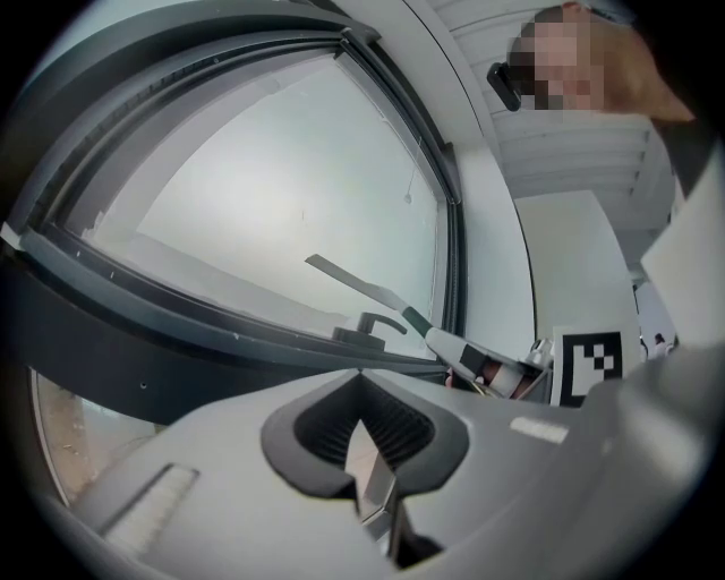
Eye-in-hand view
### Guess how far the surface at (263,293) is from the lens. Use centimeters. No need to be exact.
19 cm

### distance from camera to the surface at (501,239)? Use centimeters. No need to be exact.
58 cm

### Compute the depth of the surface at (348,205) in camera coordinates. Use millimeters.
308 mm

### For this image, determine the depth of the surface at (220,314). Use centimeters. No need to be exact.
12 cm

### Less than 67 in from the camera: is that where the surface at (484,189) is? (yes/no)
yes

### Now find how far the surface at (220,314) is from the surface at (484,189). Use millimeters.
1097 mm

